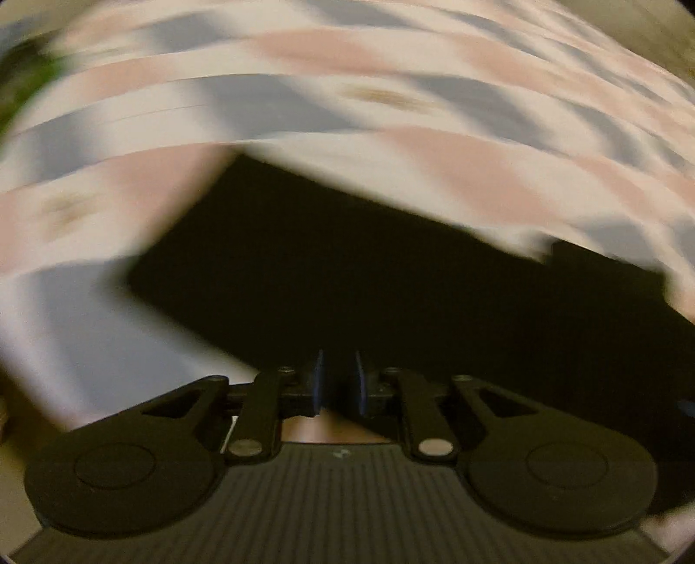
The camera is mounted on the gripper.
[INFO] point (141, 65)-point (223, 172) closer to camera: Point (223, 172)
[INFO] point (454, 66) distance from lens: 345 millimeters
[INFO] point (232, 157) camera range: 259 millimeters
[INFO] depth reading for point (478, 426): 69 millimeters
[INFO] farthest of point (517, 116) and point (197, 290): Point (517, 116)
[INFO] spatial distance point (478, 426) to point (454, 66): 438 millimeters
